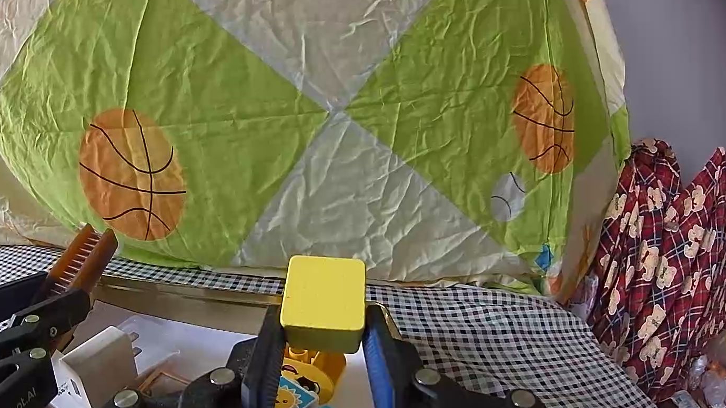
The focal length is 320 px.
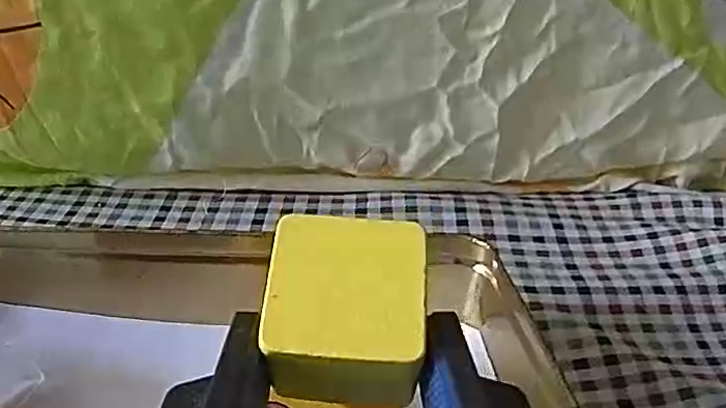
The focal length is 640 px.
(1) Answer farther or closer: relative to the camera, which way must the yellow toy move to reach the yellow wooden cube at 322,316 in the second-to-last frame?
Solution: closer
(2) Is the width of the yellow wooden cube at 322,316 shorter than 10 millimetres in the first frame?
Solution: No
